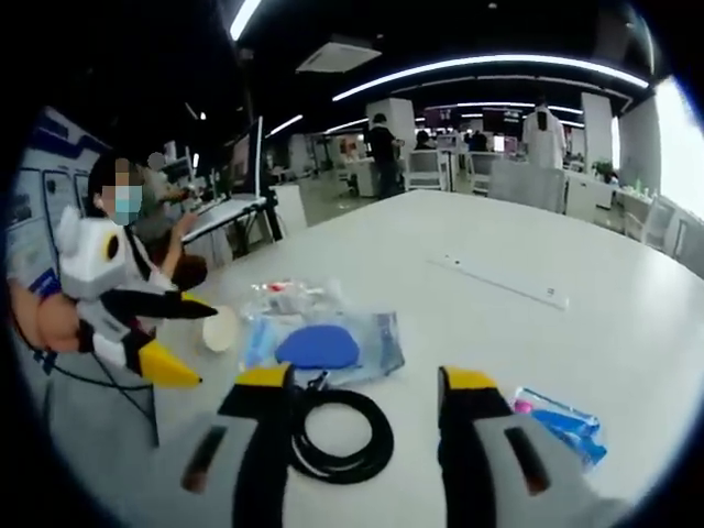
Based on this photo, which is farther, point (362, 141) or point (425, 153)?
point (362, 141)

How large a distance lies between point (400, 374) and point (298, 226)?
2.09 meters

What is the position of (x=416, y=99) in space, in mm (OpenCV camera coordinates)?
(1414, -4354, 4710)

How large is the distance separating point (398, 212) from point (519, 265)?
466 mm

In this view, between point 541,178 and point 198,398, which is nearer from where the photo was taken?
point 198,398

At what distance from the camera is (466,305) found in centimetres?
32.5

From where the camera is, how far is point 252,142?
1.797 ft

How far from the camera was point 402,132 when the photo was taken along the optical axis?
16.355 ft

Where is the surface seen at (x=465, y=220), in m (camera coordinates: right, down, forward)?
(0.311, -0.140, 0.633)

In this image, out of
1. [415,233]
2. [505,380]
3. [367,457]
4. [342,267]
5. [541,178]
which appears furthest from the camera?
[541,178]

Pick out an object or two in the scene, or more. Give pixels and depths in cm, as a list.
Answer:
- thin white strip (501, 283): 35.5 cm

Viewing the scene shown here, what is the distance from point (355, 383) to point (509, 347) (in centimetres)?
19.9

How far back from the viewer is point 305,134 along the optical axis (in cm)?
499.6

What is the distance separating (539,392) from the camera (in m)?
0.17

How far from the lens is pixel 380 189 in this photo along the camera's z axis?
372.5cm

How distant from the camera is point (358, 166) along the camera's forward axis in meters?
4.30

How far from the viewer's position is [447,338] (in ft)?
0.91

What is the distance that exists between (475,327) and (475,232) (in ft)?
1.14
